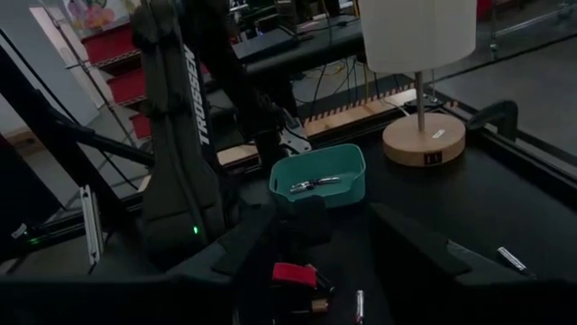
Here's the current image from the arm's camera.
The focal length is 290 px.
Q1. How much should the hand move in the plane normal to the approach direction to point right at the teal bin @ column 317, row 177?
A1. right by 1.5 in, then down by 6.2 in

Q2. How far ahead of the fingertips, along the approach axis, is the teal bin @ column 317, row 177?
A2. 15.8 in

